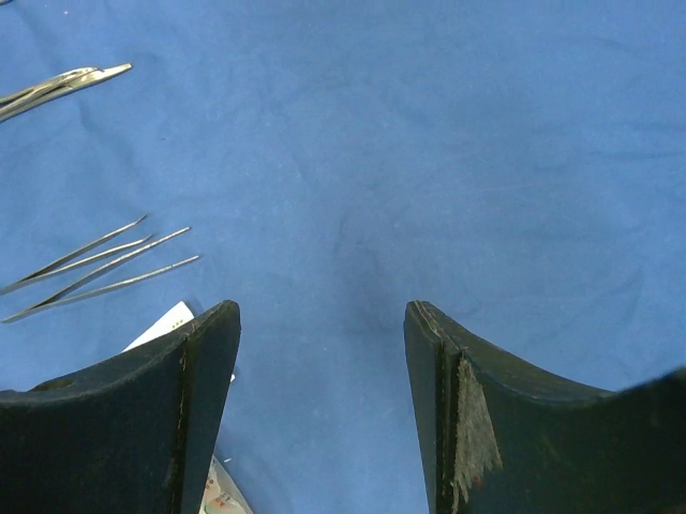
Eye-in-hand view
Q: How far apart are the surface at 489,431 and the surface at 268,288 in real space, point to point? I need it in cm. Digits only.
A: 20.7
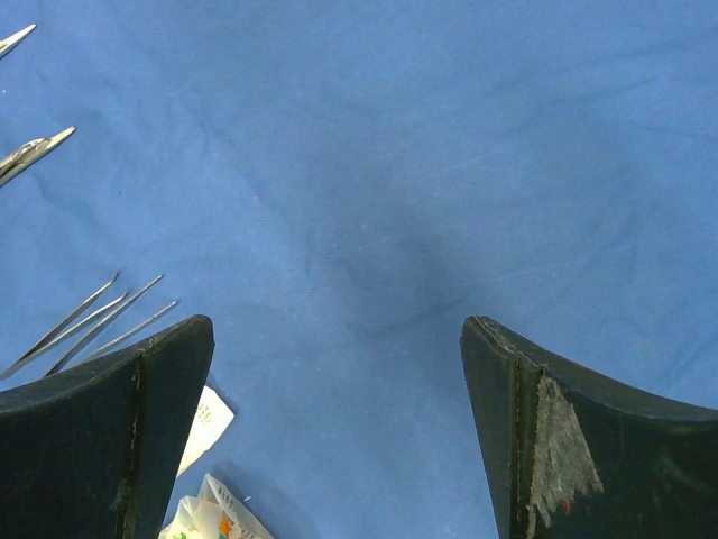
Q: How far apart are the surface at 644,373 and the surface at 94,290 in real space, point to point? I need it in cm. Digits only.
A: 33.4
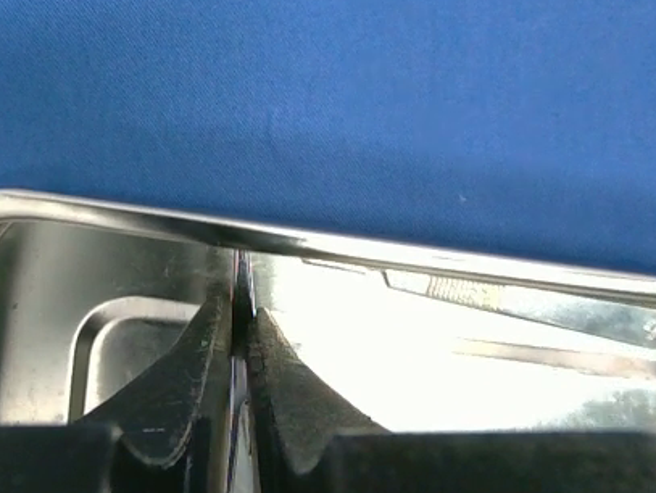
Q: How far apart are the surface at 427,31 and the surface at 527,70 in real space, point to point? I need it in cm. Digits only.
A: 2.7
